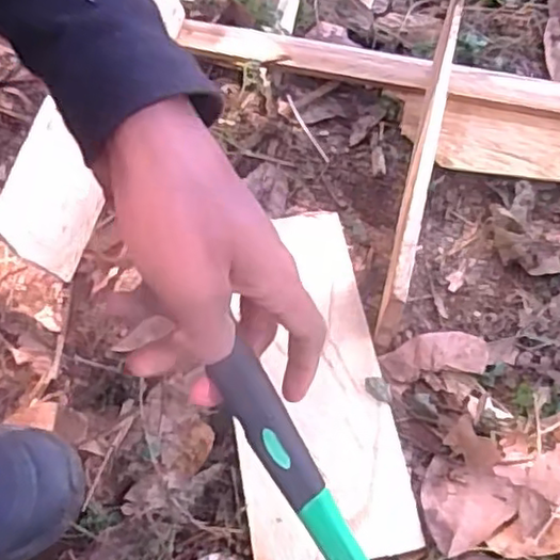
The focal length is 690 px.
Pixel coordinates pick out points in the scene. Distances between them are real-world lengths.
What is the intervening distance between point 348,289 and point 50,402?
26.0 centimetres

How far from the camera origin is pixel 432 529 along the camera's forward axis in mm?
481

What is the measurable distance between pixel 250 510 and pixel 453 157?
37.4cm

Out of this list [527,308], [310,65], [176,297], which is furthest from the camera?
[310,65]

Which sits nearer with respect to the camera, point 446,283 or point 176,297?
point 176,297

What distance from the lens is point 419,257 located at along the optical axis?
63.4 cm

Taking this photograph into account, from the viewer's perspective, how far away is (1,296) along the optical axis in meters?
0.654

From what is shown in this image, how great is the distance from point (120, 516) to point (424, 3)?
61.1 centimetres

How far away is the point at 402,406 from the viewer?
1.803 feet

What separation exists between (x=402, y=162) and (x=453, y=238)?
0.306 feet

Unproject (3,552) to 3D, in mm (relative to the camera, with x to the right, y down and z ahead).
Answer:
(-192, 193, 515)

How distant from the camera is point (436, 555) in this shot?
0.473 m

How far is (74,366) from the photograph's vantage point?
1.985ft

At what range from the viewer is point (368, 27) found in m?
0.757

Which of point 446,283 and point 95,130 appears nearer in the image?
point 95,130

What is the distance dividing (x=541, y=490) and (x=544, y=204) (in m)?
0.290

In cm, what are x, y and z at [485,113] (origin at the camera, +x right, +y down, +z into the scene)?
(21.0, -16.9, 68.3)

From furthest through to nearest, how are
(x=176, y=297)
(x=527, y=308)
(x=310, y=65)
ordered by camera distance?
(x=310, y=65)
(x=527, y=308)
(x=176, y=297)

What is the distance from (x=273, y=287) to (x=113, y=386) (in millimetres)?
325

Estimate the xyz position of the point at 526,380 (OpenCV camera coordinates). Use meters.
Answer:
(0.206, 0.084, 0.550)

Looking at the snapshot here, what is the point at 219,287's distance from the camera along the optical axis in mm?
277

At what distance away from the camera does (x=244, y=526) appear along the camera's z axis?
50.0 cm
